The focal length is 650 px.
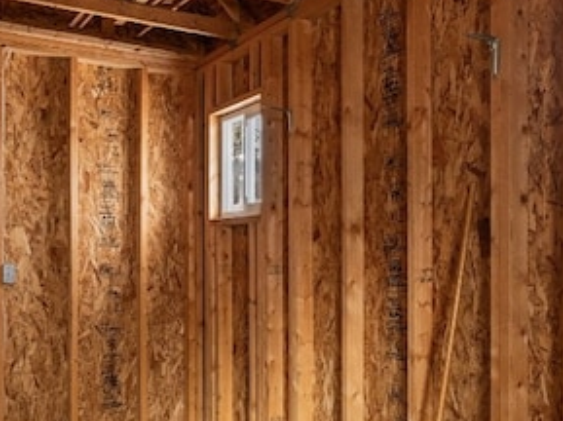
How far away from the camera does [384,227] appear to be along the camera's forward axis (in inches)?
119

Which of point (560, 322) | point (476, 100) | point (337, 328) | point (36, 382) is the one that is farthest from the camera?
point (36, 382)

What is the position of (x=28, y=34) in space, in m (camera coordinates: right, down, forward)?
(-1.55, -1.05, 4.25)

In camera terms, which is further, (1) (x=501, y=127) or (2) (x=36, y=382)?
(2) (x=36, y=382)

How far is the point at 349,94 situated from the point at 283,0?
0.80 metres

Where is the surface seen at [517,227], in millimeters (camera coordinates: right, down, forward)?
(842, 66, 2346)

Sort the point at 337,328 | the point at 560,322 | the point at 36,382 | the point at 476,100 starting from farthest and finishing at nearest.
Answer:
the point at 36,382
the point at 337,328
the point at 476,100
the point at 560,322

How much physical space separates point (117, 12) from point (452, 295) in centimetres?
266

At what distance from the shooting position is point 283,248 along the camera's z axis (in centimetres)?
375

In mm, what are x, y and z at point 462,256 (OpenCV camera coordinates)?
(695, 182, 2503)

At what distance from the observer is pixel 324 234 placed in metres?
3.44

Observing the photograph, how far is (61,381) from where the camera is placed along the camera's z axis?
416 cm

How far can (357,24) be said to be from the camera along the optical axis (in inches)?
128

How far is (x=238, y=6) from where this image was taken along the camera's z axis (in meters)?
4.31

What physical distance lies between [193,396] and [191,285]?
799 millimetres

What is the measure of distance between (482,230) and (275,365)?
1641 millimetres

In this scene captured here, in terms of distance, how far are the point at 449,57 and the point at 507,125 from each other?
471 millimetres

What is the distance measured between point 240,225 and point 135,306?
94 cm

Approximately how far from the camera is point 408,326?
277 cm

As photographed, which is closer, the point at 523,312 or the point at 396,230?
the point at 523,312

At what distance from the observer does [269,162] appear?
3.83 meters

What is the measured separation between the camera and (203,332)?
455 centimetres

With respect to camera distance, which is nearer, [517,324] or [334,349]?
[517,324]
